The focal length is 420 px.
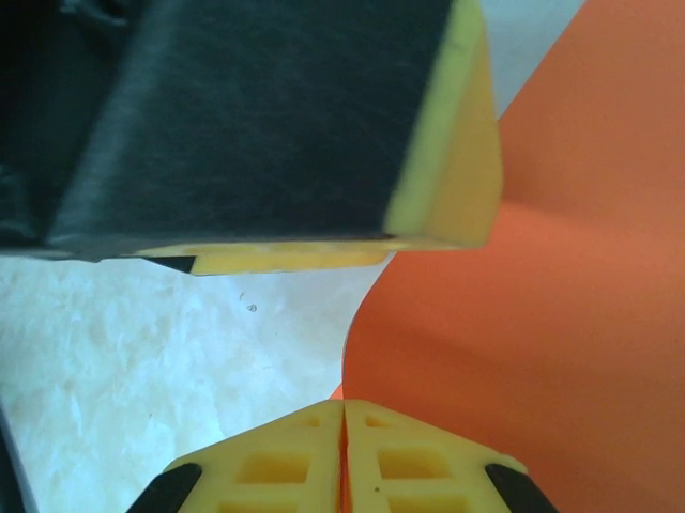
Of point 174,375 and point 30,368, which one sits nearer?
point 174,375

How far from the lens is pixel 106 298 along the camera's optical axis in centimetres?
26.2

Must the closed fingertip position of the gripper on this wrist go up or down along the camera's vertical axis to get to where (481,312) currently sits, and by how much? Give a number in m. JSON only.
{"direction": "up", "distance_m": 0.019}

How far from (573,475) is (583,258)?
60mm

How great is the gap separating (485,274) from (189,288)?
0.15m

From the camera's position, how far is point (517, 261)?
0.13 meters

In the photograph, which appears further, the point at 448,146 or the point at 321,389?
the point at 321,389

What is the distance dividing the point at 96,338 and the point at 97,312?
17mm

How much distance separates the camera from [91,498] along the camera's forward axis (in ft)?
0.71

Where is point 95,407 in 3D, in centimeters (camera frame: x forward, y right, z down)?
(23.7, -14.1, 8.4)

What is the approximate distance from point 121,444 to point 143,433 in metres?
0.02

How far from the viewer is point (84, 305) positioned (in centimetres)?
27.5

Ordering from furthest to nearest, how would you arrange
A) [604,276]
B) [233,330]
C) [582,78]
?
1. [233,330]
2. [582,78]
3. [604,276]

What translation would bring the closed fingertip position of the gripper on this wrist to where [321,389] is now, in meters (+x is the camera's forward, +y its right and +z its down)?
(0.070, -0.009, 0.015)

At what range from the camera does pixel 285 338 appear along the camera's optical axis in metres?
0.18

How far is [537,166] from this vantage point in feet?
0.46

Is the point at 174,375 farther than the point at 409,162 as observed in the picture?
Yes

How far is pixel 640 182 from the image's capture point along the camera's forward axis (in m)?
0.12

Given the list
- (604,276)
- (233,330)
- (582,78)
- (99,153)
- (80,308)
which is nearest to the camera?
(99,153)

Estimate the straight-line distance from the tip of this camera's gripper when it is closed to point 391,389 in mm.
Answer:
43

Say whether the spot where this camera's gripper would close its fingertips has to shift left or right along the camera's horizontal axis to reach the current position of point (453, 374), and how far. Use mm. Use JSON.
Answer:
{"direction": "right", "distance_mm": 33}

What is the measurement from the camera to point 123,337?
0.24 meters

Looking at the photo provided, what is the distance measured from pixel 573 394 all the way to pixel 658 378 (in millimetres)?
21

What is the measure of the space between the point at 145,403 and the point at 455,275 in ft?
0.57

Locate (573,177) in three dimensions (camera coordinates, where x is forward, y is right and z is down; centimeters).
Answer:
(13.4, 7.4, -2.7)

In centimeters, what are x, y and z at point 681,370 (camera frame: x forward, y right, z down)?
(10.7, 8.7, 2.8)

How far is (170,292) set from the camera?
0.23 m
